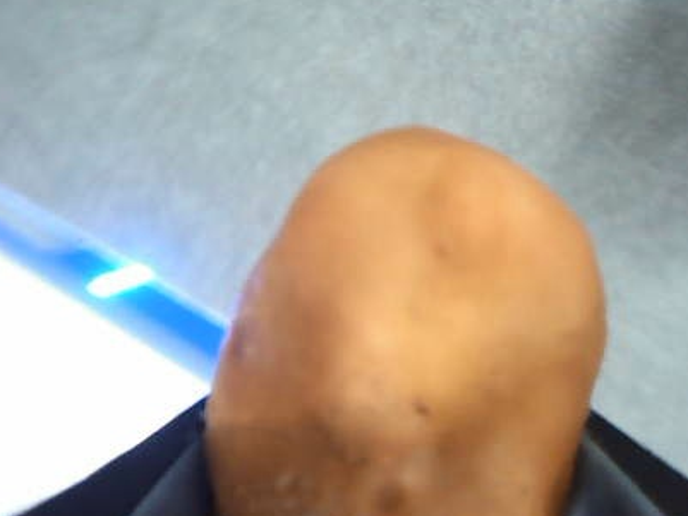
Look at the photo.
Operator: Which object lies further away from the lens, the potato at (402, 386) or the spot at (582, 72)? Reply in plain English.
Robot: Of the potato at (402, 386) and the spot at (582, 72), the one farther from the camera is the spot at (582, 72).
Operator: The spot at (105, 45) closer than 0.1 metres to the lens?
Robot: No
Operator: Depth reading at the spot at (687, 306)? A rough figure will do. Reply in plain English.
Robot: The range from the camera to the spot at (687, 306) is 0.27 metres.
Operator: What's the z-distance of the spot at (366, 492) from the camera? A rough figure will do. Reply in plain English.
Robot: Looking through the camera, the spot at (366, 492) is about 0.09 metres away.
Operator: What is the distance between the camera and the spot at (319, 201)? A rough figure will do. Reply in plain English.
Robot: Judging by eye, the spot at (319, 201) is 0.11 metres from the camera.
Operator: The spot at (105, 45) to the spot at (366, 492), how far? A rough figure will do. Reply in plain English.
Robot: A string stretched from the spot at (105, 45) to the spot at (366, 492) would measure 0.24 metres.
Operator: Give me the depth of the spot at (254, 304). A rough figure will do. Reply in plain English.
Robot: The camera depth at the spot at (254, 304) is 0.10 metres.
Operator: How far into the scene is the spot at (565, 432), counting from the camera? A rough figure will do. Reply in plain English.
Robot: The camera depth at the spot at (565, 432) is 0.10 metres.
